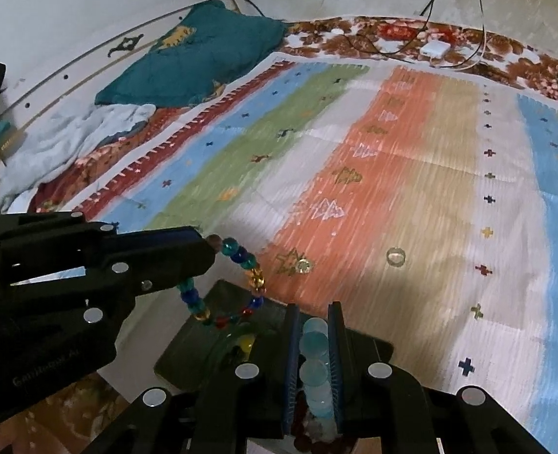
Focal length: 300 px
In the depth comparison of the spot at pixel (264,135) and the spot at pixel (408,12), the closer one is the spot at pixel (264,135).
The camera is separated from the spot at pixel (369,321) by 25 centimetres.
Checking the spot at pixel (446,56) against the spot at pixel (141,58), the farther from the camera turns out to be the spot at pixel (141,58).
